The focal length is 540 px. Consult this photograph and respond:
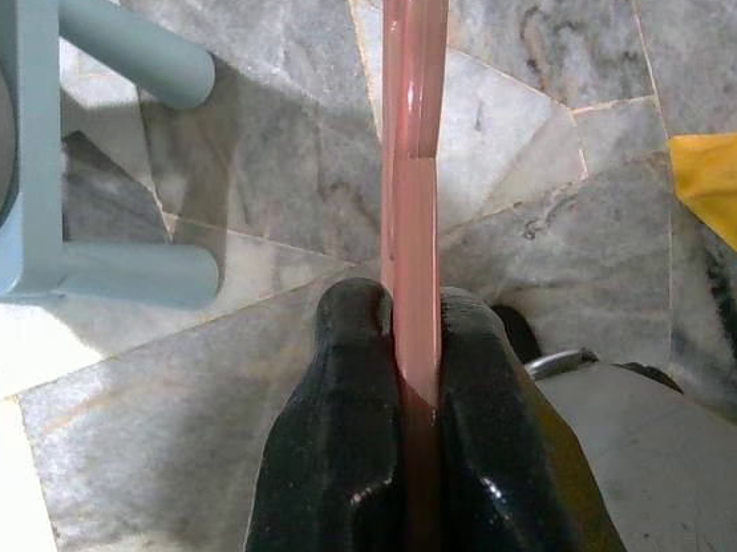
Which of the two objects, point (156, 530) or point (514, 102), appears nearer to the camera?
point (514, 102)

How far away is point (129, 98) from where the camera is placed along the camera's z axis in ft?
2.485

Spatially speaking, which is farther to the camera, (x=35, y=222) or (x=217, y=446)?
(x=217, y=446)

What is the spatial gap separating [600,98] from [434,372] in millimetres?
667

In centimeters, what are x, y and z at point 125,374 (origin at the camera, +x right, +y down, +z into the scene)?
(-35.0, 14.3, 76.2)

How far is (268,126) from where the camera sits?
28.15 inches

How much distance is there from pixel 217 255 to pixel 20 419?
411mm

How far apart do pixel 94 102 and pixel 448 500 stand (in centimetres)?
86.3

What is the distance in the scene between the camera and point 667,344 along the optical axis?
62.4 cm

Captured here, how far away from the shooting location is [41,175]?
472 mm

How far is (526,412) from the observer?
0.060 m

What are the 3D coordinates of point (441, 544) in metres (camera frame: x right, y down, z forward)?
(0.009, 0.032, 0.063)

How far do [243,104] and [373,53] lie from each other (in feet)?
0.617

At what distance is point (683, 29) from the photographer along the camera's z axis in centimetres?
62.1

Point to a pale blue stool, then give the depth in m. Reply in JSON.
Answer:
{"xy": [40, 224], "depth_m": 0.471}

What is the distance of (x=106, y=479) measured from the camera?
771mm

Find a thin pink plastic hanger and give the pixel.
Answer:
(413,159)

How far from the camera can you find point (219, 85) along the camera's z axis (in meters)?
0.729

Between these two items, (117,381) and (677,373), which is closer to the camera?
(677,373)
